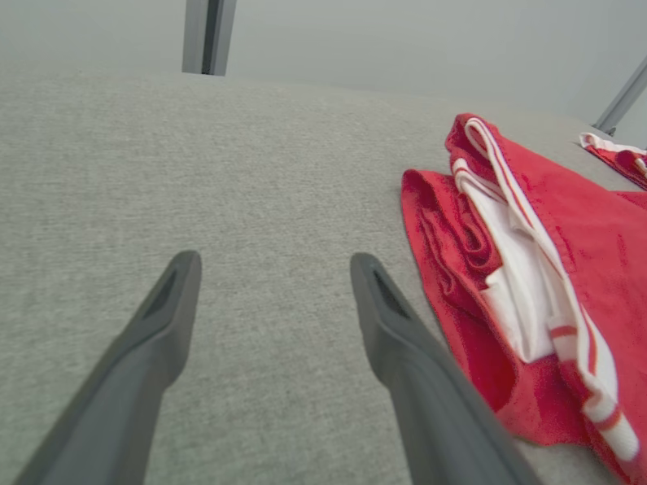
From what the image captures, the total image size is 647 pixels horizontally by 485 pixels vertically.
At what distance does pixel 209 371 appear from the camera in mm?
126

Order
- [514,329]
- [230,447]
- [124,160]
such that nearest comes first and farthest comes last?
[230,447] → [514,329] → [124,160]

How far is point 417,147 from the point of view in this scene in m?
0.277

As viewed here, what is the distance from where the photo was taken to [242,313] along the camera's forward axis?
0.145 metres

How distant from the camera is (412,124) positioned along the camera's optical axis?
0.303m

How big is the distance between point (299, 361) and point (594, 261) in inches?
5.61

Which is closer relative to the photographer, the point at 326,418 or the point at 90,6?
the point at 326,418

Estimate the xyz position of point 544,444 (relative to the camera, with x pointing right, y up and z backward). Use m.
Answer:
(0.076, -0.070, -0.145)

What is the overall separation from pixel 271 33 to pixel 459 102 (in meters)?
0.367

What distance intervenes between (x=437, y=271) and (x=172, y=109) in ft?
0.611

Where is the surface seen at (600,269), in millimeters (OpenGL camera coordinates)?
(122, -12, -185)

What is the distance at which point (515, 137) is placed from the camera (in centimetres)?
34.7

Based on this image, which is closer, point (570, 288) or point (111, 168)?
point (570, 288)

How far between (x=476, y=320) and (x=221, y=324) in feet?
0.345

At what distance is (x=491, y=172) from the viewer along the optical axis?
8.88 inches

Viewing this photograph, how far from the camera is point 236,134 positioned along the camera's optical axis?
0.237m

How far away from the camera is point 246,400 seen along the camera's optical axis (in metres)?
0.123

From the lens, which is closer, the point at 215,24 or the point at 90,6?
the point at 90,6

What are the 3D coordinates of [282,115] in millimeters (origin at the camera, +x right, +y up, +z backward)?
(-27, 86, -267)

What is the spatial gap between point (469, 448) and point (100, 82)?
11.43 inches

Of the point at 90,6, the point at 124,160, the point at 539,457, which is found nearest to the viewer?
the point at 539,457

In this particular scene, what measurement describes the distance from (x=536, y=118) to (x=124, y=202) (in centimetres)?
39.3

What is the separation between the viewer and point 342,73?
70.5 cm
